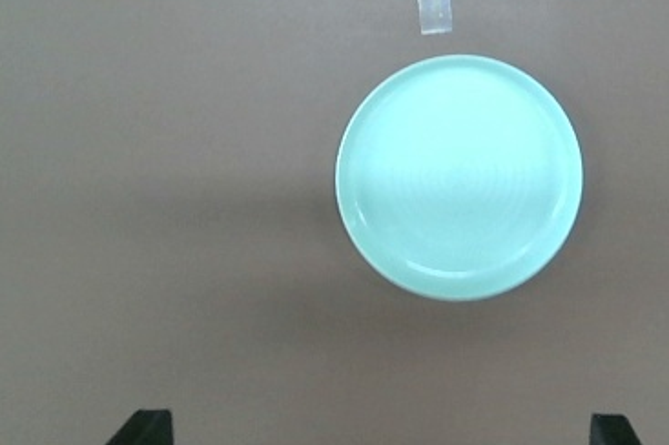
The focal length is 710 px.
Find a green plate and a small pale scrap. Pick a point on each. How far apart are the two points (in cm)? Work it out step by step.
Green plate: at (456, 181), depth ≈ 54.2 cm
Small pale scrap: at (432, 0), depth ≈ 52.4 cm
Gap in the image plane ≈ 13.6 cm
Depth gap = 54.2 − 52.4 = 1.8 cm
Distance = √(gap in the image plane² + depth gap²) = √(13.6² + 1.8²) = 13.7 cm
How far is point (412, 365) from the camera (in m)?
0.563
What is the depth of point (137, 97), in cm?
52.4
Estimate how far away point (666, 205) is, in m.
0.554
